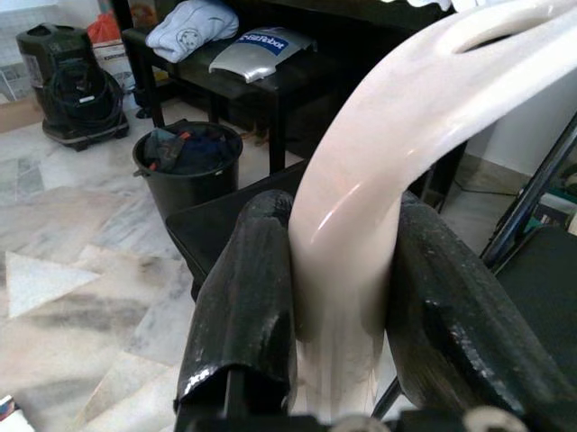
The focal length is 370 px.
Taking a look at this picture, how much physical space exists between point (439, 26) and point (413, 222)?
37 millimetres

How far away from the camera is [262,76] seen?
838mm

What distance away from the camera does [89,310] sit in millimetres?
897

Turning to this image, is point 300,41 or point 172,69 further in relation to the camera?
point 172,69

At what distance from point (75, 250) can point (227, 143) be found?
0.542 meters

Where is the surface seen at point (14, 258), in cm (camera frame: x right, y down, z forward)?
(-77.7, 13.3, 101.2)

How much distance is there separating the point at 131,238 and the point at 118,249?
0.051m

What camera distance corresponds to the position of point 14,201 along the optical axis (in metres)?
1.197

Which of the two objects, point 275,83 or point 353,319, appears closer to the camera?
point 353,319

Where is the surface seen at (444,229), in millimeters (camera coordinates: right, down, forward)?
(29, 4, 70)

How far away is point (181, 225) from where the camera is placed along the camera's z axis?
77.9 centimetres

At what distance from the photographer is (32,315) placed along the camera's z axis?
88.4 cm

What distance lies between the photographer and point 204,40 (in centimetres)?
98.9

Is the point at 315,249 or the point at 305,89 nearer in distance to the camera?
the point at 315,249

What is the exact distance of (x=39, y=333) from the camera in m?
0.851

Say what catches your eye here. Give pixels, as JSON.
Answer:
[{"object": "curved cream dustpan handle", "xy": [388, 135]}]

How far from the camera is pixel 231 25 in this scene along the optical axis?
1.017m

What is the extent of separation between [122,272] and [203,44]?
2.187 feet
